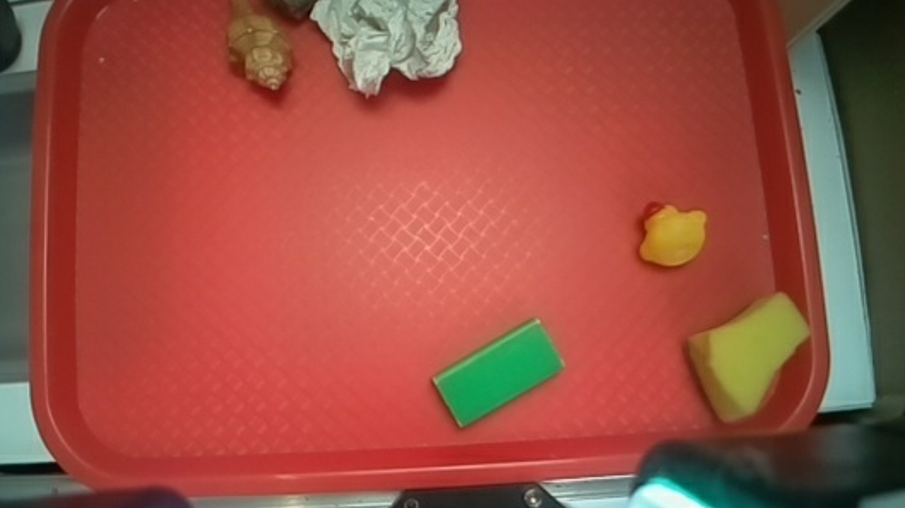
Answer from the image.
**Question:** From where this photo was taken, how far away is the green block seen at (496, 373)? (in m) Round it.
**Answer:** 0.28 m.

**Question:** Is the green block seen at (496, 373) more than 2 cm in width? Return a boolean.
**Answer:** True

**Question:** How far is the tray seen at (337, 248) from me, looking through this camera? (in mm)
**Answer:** 296 mm.

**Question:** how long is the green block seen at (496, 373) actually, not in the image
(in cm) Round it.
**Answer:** 6 cm.

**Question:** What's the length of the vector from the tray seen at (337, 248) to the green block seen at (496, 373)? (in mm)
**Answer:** 105 mm.

